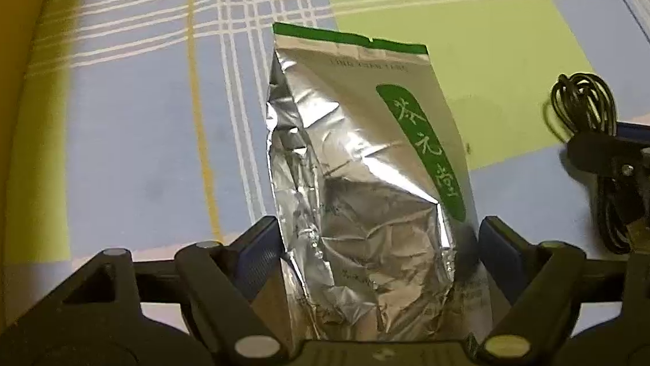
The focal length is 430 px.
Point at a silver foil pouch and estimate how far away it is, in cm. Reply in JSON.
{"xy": [370, 183], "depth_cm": 13.5}
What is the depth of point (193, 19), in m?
0.202
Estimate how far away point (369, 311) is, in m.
0.125
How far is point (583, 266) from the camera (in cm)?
8.7
